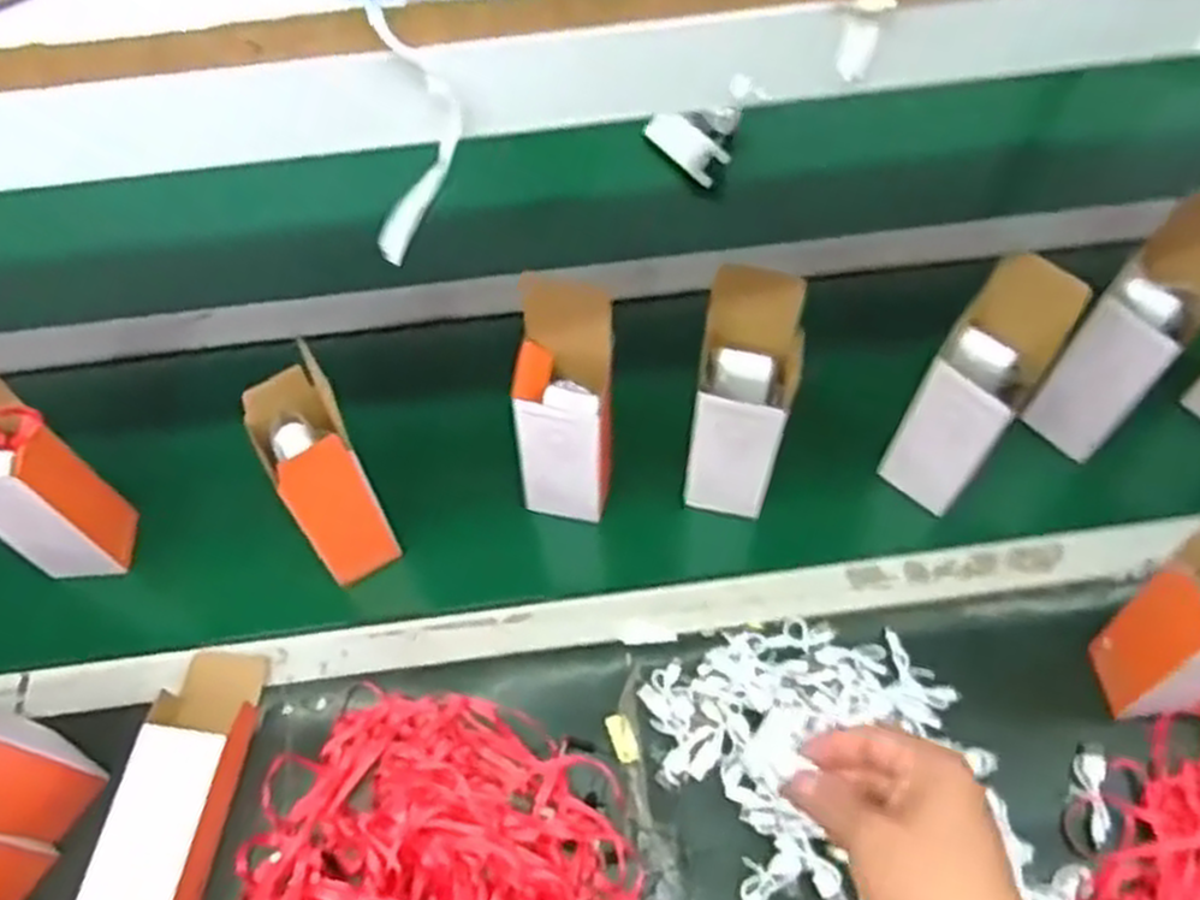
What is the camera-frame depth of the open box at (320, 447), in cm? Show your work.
Opposite edges: (273, 375), (365, 577)
True size across the line of sight ~ 17.1 cm
Size in pixels = sqrt((365 - 273)**2 + (577 - 375)**2) = 222 px
Focal length ~ 950 px
Depth = focal length * true size / size in pixels = 950 * 17.1 / 222 = 73.2 cm
